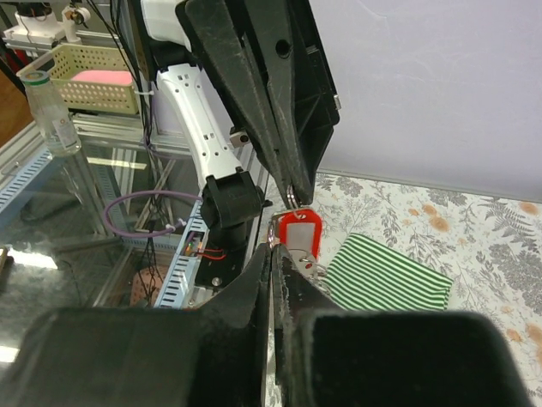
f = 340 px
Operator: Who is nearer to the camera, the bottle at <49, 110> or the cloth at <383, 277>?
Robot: The cloth is closest.
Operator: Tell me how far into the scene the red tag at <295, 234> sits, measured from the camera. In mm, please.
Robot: 166 millimetres.
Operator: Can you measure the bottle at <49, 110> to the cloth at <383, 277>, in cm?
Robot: Roughly 71.0 centimetres in a straight line.
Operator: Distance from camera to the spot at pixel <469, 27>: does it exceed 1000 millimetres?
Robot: no
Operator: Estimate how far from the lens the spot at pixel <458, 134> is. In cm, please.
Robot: Estimated at 72.7 centimetres.
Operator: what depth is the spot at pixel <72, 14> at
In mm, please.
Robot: Around 1104 millimetres.
